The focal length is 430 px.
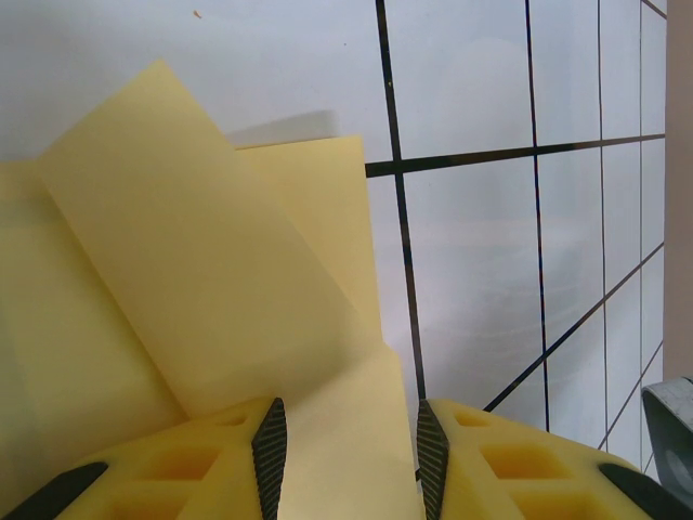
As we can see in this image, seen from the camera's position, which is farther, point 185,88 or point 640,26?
point 640,26

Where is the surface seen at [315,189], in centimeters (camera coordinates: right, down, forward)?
(-0.7, -1.8, 10.4)

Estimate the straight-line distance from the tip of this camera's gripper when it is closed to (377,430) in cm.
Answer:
2.8

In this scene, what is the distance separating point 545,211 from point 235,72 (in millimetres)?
166

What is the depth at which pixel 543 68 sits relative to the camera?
196mm

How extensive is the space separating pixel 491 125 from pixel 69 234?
0.483 feet

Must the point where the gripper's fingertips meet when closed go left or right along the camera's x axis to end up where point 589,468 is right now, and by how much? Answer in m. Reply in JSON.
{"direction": "right", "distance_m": 0.034}

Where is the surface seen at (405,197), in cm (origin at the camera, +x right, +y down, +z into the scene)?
(1.8, -2.0, 13.0)

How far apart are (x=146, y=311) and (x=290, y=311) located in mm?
30

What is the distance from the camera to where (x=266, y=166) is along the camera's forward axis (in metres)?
0.094

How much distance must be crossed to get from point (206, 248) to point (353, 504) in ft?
0.264

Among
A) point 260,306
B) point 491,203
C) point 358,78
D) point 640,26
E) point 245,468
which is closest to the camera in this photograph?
point 245,468

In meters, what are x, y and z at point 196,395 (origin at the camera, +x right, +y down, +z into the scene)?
(-0.029, 0.026, 0.084)

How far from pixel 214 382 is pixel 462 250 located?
0.331 feet

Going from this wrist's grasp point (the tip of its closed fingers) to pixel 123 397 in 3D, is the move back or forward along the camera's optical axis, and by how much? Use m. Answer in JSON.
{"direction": "back", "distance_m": 0.017}

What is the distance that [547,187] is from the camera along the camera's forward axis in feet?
0.673

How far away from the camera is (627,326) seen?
32.5cm

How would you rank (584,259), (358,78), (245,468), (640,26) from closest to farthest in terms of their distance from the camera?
(245,468), (358,78), (584,259), (640,26)

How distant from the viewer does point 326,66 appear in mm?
106

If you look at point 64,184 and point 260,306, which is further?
point 260,306

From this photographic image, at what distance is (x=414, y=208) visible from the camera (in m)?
0.133

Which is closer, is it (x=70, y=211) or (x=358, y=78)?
(x=70, y=211)

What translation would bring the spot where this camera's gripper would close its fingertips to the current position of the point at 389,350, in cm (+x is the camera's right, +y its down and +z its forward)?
(1.1, -1.0, 2.3)

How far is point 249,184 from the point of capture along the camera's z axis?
87 mm

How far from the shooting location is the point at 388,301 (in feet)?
0.416

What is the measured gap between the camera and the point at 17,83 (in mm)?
64
